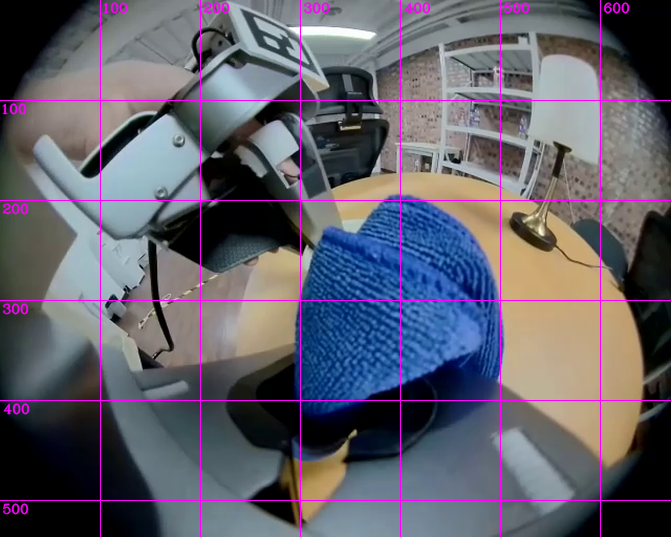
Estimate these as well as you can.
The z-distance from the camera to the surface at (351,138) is 56.8 centimeters.
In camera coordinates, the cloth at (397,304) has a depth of 5.1 centimeters.
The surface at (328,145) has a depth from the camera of 55.8 centimeters.
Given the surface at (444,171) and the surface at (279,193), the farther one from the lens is the surface at (444,171).
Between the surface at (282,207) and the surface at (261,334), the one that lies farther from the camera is the surface at (261,334).
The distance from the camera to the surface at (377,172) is 341.6 centimeters.
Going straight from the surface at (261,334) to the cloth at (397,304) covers 17.9 centimeters.
